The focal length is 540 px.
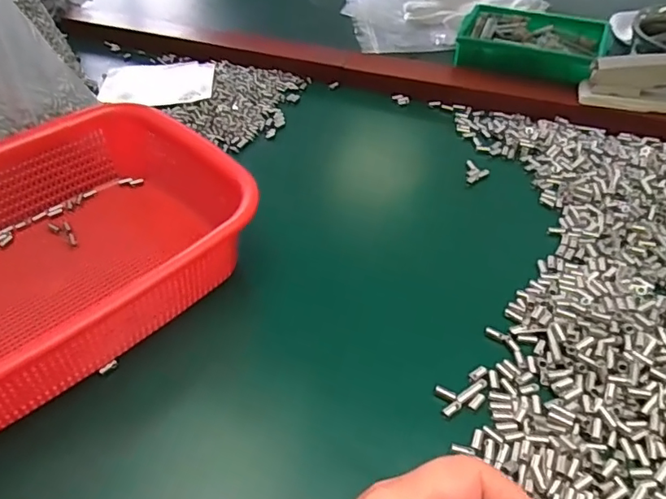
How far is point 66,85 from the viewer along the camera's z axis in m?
0.46

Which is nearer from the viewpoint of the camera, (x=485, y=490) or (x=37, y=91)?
(x=485, y=490)

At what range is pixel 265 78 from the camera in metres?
0.60

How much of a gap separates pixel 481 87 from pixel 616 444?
38.6 centimetres

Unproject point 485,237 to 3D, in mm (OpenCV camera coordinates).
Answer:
(121, -10, 455)

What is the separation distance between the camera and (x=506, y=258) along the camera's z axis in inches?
17.20

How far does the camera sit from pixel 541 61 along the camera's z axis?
570 mm

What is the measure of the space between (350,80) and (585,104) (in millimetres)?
233

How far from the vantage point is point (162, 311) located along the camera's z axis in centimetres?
35.3

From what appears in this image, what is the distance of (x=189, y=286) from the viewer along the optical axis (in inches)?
14.16

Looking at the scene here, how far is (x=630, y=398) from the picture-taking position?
0.35 metres

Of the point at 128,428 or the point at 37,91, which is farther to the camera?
the point at 37,91

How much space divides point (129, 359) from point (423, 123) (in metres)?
0.37

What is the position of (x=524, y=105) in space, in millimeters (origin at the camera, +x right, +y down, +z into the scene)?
(192, -148, 574)

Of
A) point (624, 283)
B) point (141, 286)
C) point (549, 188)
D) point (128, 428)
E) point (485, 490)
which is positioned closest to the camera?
point (485, 490)

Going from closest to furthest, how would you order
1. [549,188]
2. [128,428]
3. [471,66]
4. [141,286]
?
1. [141,286]
2. [128,428]
3. [549,188]
4. [471,66]

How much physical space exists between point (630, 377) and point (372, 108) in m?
0.35

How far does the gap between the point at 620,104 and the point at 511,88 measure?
0.325 feet

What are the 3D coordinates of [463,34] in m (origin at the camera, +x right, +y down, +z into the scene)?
(0.139, -0.234, 0.601)

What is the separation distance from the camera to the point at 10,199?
1.346ft

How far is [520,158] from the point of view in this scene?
0.52m

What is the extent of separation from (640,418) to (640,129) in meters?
0.31
